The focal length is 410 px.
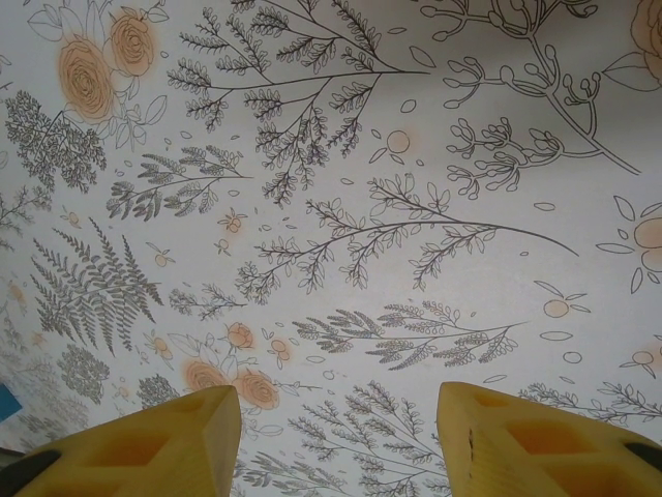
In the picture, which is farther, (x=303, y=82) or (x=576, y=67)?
(x=303, y=82)

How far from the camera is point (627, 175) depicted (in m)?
0.132

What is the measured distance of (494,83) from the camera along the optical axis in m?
0.138

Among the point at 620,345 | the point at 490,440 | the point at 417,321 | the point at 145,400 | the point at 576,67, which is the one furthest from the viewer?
the point at 145,400

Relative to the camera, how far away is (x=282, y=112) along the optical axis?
6.83 inches

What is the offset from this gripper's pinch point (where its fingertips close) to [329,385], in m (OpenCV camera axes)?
(-0.004, 0.040, 0.129)

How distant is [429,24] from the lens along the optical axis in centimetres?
13.9

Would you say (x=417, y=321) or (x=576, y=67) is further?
(x=417, y=321)

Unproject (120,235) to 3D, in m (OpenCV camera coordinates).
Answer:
(-0.132, -0.008, 0.248)

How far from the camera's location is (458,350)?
0.181 m

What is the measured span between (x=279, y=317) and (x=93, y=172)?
0.141 m

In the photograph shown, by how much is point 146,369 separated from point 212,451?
24.8cm

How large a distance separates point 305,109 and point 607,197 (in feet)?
0.385

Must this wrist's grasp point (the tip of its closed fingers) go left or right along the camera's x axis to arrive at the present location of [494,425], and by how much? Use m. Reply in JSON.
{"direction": "right", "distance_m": 0.027}

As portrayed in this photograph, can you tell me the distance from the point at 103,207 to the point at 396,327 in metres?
0.189

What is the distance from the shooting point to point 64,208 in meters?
0.260

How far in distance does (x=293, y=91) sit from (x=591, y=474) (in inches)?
6.19

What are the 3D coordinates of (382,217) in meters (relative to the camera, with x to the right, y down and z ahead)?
(0.021, -0.013, 0.173)

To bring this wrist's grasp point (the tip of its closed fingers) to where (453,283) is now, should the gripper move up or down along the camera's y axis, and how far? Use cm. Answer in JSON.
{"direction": "up", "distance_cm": 2.1}

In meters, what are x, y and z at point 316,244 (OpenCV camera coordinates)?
(-0.009, -0.002, 0.192)

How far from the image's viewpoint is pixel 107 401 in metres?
0.333

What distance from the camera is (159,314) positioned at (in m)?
0.260

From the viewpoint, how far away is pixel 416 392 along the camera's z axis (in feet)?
0.656

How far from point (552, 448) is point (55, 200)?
29.9cm

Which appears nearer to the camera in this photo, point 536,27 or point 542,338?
point 536,27

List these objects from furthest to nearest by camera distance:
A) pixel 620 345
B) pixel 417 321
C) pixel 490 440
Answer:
pixel 417 321, pixel 620 345, pixel 490 440

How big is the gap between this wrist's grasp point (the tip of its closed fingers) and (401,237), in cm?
9.3
